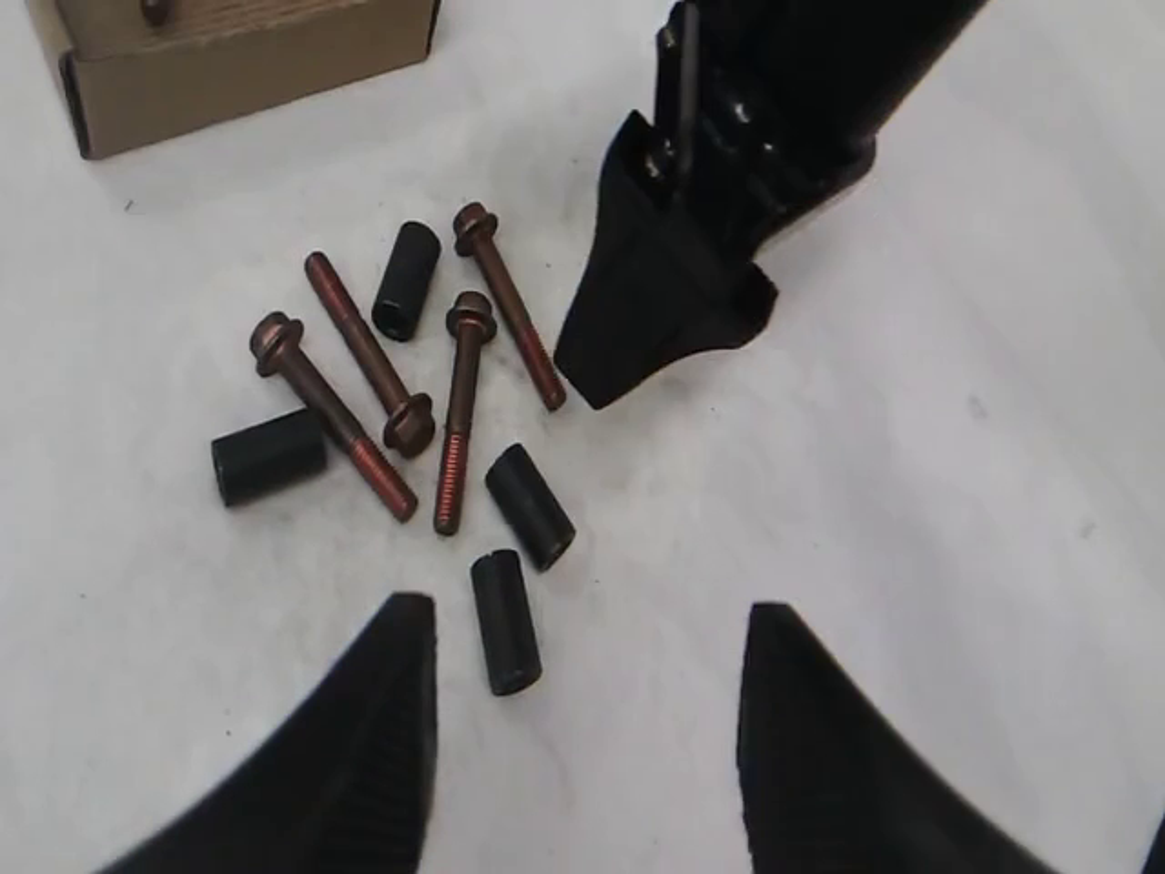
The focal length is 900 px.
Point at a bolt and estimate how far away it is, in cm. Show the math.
Location: (277, 337)
Endpoints: (261, 320), (377, 494)
Size in the image = sqrt((377 - 261)^2 + (494 - 320)^2) = 209 px
Real size: about 6.5 cm
Depth = focal length * real size / size in the image = 900 * 6.5 / 209 = 28.0 cm
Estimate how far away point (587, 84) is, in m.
0.39
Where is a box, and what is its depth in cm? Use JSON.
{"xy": [228, 59], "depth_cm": 30.4}
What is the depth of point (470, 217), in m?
0.32
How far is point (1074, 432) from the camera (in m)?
0.38
